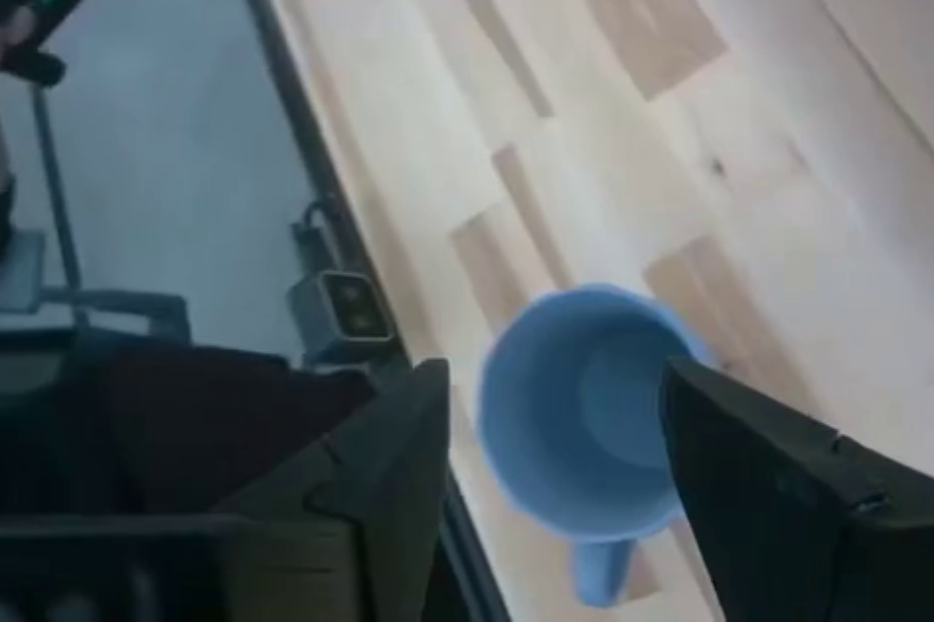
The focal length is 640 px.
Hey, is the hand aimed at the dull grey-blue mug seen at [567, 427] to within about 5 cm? no
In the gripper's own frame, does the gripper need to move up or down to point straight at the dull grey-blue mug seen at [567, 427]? down
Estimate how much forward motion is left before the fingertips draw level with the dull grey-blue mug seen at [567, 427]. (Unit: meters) approximately 0.156 m
